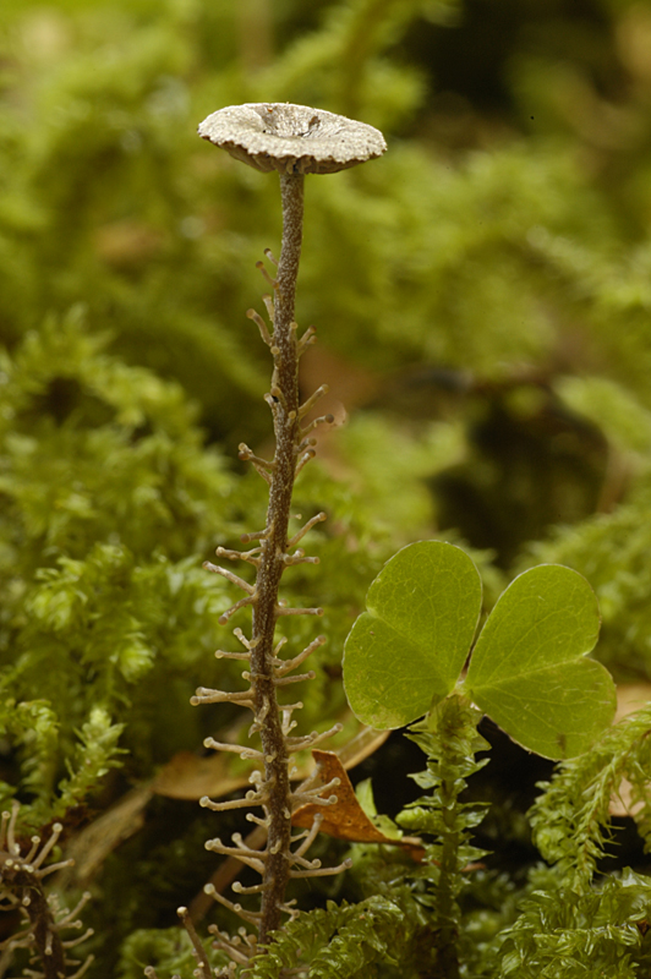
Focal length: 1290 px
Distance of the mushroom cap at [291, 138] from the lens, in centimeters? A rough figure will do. 7 cm
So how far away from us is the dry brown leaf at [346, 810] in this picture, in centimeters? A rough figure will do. 8 cm
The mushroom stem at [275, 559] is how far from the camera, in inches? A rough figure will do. 3 in
